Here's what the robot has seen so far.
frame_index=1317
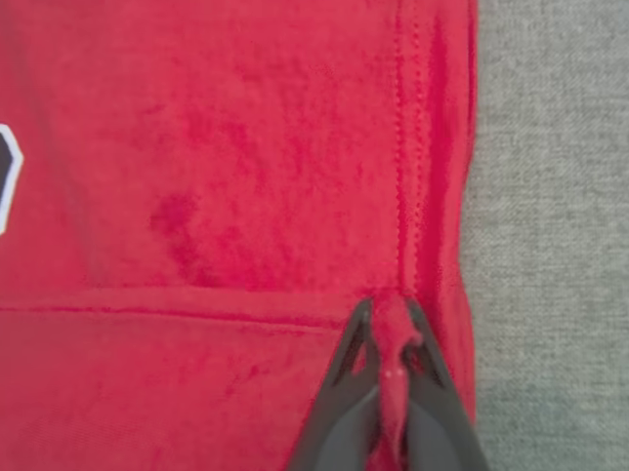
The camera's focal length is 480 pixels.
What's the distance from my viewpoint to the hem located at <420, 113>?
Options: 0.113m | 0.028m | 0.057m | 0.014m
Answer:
0.113m
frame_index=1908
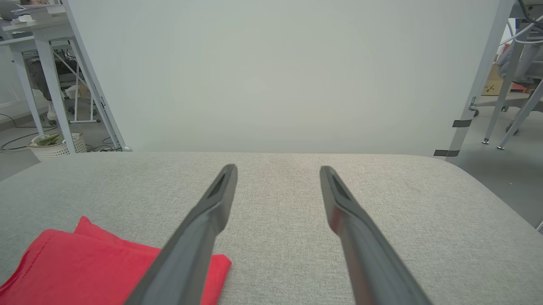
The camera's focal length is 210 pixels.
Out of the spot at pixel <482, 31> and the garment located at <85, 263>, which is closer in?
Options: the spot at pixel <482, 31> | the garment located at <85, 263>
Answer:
the garment located at <85, 263>
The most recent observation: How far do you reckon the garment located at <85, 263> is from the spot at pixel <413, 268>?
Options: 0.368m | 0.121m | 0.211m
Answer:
0.368m
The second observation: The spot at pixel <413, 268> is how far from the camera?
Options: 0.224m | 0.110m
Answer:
0.224m
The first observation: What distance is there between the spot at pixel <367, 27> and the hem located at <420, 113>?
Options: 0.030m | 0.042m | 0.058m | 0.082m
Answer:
0.030m
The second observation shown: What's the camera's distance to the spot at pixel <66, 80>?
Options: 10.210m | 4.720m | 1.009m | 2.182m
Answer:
2.182m
